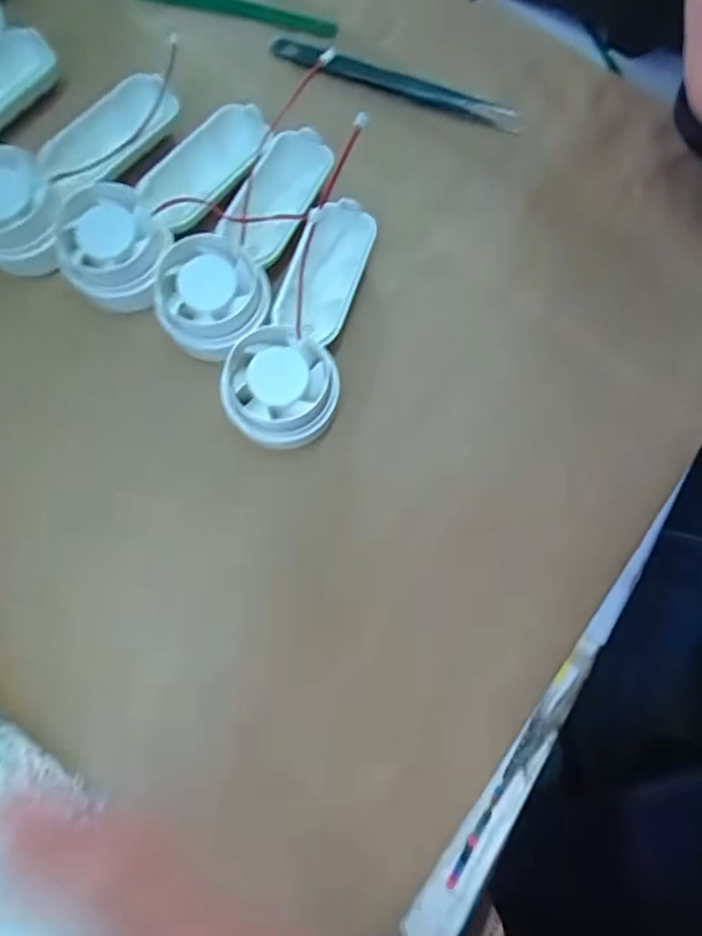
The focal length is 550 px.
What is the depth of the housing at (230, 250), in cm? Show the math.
Opposite edges: (333, 154), (167, 333)
Actual span parallel to the image plane ≈ 10.6 cm
Apparent span = sqrt((333 - 167)^2 + (333 - 154)^2) = 244 px
Distance = focal length * actual span / apparent span = 550 * 10.6 / 244 = 23.9 cm
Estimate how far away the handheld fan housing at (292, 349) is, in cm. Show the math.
Opposite edges: (329, 201), (273, 448)
Actual span parallel to the image plane ≈ 11.0 cm
Apparent span = sqrt((329 - 273)^2 + (448 - 201)^2) = 253 px
Distance = focal length * actual span / apparent span = 550 * 11.0 / 253 = 23.9 cm
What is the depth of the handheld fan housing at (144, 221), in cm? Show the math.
Opposite edges: (241, 103), (96, 305)
Actual span parallel to the image plane ≈ 11.2 cm
Apparent span = sqrt((241 - 96)^2 + (305 - 103)^2) = 249 px
Distance = focal length * actual span / apparent span = 550 * 11.2 / 249 = 24.7 cm
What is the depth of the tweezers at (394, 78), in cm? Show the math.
Opposite edges: (271, 44), (518, 123)
Actual span parallel to the image plane ≈ 12.7 cm
Apparent span = sqrt((518 - 271)^2 + (123 - 44)^2) = 259 px
Distance = focal length * actual span / apparent span = 550 * 12.7 / 259 = 27.0 cm
